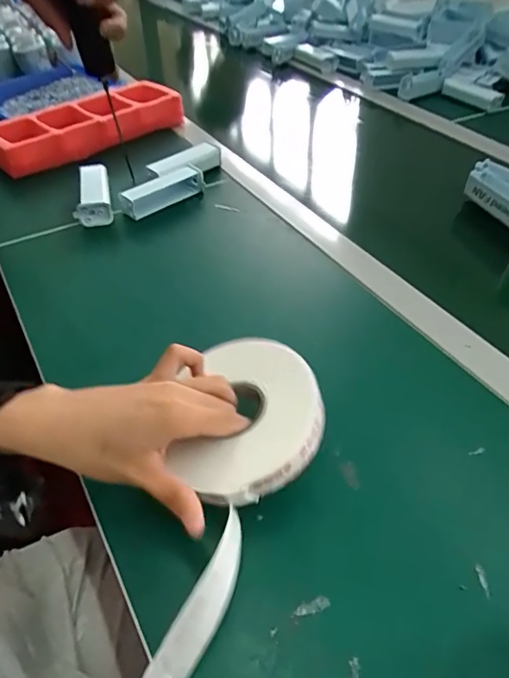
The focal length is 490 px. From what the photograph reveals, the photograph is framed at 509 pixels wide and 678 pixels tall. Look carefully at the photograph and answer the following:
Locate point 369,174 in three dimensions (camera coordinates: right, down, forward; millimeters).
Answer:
(271, -386, 1155)

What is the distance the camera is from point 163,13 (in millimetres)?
1375

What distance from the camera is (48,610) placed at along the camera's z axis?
416 millimetres

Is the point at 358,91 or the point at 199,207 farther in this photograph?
the point at 358,91

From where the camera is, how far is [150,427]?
0.923 ft

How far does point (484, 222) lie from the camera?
0.570 meters

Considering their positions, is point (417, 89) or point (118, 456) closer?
point (118, 456)

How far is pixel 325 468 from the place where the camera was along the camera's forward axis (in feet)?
1.113

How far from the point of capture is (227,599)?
0.260m

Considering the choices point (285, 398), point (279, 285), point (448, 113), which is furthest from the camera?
point (448, 113)

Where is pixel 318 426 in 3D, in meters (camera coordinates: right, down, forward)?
(0.040, 0.054, 0.305)

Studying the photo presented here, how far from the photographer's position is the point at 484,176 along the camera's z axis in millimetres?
580

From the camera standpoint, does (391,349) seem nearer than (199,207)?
Yes

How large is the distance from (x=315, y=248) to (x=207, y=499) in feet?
1.037

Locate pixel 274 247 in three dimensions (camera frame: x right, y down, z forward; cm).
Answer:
(2.3, -10.2, 54.6)

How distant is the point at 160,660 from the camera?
249mm

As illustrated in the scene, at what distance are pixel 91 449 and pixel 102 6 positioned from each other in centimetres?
45.5

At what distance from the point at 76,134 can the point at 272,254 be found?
13.91 inches

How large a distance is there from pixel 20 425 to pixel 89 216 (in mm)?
339

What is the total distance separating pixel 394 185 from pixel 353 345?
73.4 cm

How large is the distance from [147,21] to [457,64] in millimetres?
1005

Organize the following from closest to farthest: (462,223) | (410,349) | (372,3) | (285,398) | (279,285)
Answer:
(285,398), (410,349), (279,285), (462,223), (372,3)

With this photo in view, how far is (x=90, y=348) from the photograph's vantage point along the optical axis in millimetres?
619
